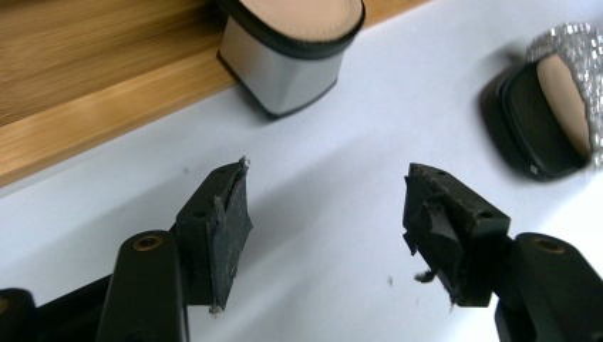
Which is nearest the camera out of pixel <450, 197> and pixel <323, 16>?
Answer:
pixel <450, 197>
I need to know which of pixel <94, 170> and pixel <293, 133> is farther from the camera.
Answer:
pixel <293, 133>
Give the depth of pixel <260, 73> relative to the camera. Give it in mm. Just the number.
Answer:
142
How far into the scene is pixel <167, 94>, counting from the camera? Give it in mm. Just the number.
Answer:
152
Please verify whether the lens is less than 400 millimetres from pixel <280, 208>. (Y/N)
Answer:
Y
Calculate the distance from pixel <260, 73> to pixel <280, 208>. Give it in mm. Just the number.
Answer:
67
